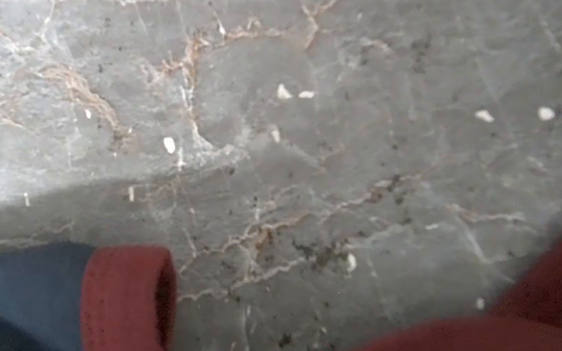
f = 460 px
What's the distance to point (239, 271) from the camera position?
Around 4.7 in
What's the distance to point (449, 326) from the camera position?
Around 4.5 in
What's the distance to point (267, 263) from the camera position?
Around 4.7 in
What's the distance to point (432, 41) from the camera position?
Around 4.8 in
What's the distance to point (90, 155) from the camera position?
Around 4.5 in
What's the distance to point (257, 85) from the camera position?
Around 4.7 in
